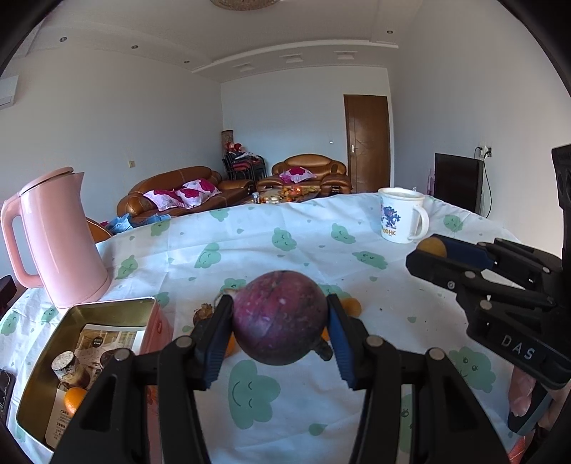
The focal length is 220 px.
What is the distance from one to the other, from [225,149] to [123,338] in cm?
460.5

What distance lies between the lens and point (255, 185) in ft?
12.106

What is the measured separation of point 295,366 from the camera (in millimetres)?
174

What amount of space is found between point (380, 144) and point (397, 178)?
0.747 metres

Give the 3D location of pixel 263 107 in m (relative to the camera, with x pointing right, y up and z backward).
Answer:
(-0.316, 2.794, -3.838)

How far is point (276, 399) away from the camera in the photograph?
0.143m

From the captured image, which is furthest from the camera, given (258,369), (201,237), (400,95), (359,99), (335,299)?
(359,99)

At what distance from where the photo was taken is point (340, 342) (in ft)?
0.274

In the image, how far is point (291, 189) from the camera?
85.94 inches

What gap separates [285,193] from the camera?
2155mm

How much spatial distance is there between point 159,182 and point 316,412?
3.008m

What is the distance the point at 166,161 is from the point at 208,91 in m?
1.991

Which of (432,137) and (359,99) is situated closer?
(432,137)

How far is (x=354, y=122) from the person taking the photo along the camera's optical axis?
140.17 inches

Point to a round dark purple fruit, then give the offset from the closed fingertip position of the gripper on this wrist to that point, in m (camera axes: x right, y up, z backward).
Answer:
(280, 316), offset (0.001, 0.004, 0.041)

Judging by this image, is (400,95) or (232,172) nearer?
(400,95)

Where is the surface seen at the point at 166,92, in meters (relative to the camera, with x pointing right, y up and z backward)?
(-1.801, 2.405, -2.505)

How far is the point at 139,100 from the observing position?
2084 mm
